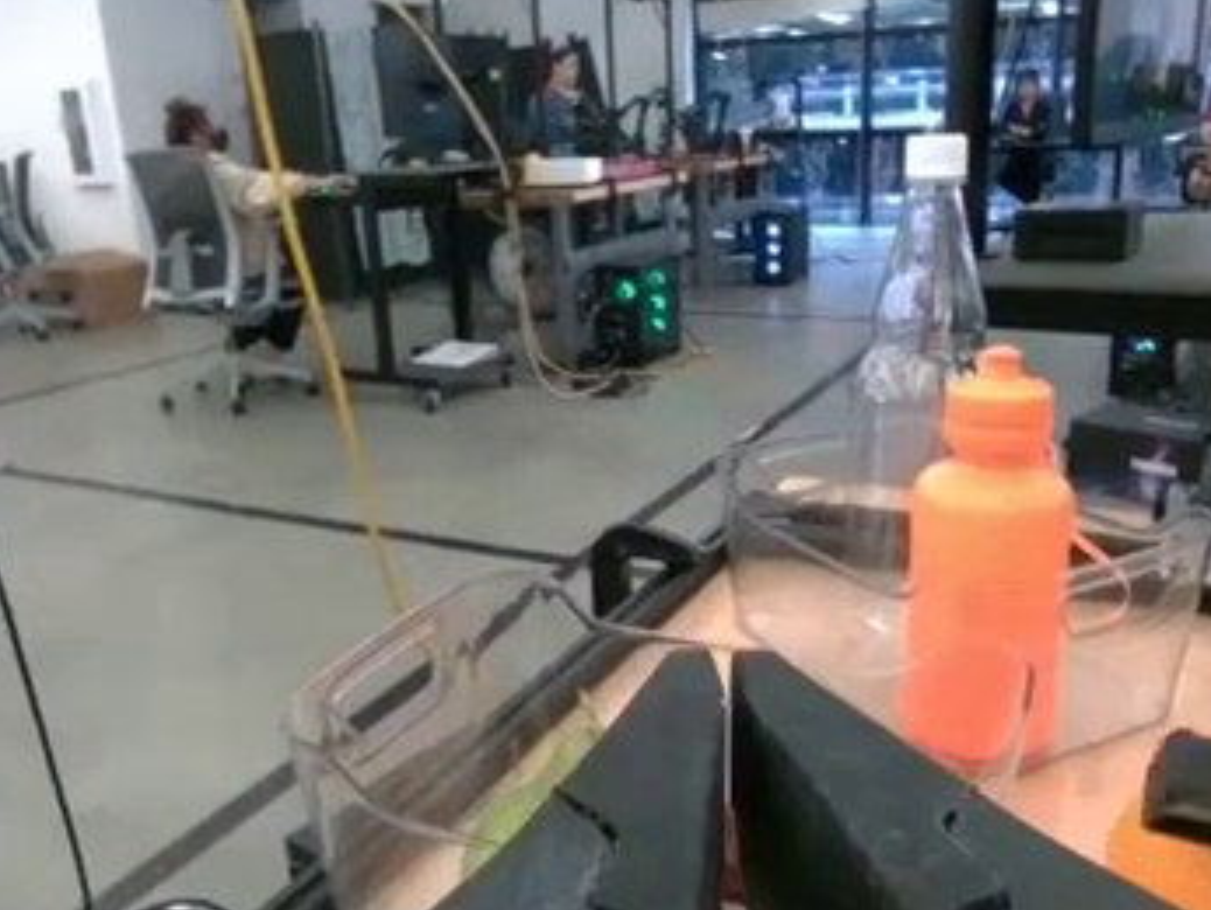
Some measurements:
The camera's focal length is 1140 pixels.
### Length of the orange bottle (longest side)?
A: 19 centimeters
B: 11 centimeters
A

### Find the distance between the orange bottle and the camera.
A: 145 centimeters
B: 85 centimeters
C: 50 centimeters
C

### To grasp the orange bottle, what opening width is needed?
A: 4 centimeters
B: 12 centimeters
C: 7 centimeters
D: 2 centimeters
C

